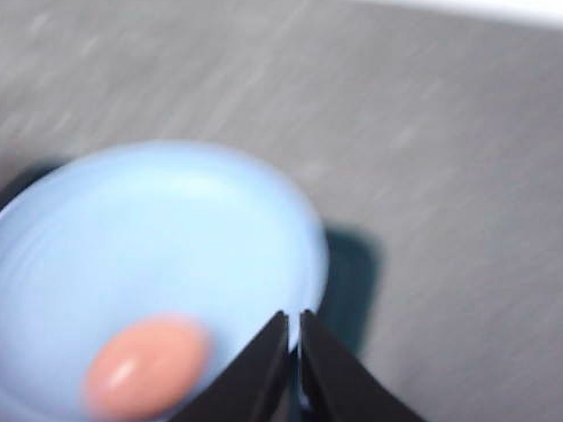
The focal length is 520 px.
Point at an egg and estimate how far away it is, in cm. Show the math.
Location: (150, 364)
Opposite edges: (122, 330), (169, 407)
Apparent span = sqrt((169 - 122)^2 + (407 - 330)^2) = 90 px
Actual span: about 4.3 cm
Depth = focal length * actual span / apparent span = 520 * 4.3 / 90 = 24.8 cm
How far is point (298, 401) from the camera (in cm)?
11.2
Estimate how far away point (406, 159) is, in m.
0.437
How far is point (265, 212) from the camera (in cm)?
34.9
